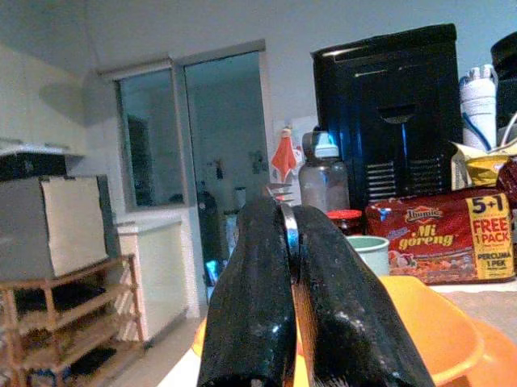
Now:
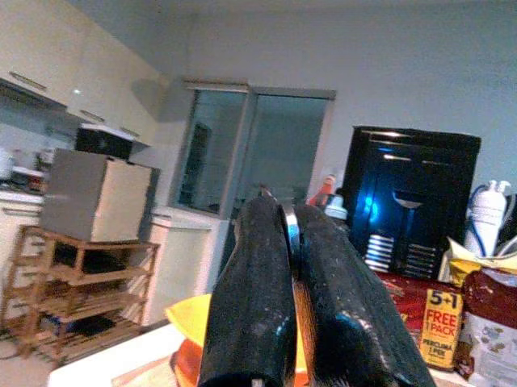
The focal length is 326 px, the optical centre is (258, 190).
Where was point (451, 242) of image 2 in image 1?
[457, 145]
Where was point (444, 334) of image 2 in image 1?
[498, 241]
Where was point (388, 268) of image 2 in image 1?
[395, 194]
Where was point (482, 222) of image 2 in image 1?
[477, 114]
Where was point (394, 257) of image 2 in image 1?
[399, 181]
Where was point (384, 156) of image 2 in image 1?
[355, 75]
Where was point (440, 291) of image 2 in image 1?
[481, 196]
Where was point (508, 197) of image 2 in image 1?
[494, 81]
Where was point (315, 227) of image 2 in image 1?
on the gripper
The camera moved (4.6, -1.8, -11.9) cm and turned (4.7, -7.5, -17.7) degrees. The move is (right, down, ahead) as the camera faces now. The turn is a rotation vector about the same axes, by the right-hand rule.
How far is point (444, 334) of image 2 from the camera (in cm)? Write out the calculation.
Same point in image 1: (498, 241)
Lens distortion: small
Corrected for the turn = (498, 241) rotated by (-4.7, 7.5, 17.7) degrees = (542, 364)
Parallax in x = 542 − 444 = 98 px
Pixels from centre = 542 − 258 = 284 px
Depth = (focal length × move right − pixels from centre × move ahead) ÷ parallax = (326 × 4.6 − 284 × (-11.9)) ÷ 98 = (1499.6 − (-3379.6)) ÷ 98 = 4879.2 ÷ 98 = 49.8 cm
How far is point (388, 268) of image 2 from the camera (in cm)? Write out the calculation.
Same point in image 1: (395, 194)
Lens distortion: small
Corrected for the turn = (395, 194) rotated by (-4.7, 7.5, 17.7) degrees = (437, 273)
Parallax in x = 437 − 388 = 49 px
Pixels from centre = 437 − 258 = 179 px
Depth = (focal length × move right − pixels from centre × move ahead) ÷ parallax = (326 × 4.6 − 179 × (-11.9)) ÷ 49 = (1499.6 − (-2130.1)) ÷ 49 = 3629.7 ÷ 49 = 74.1 cm
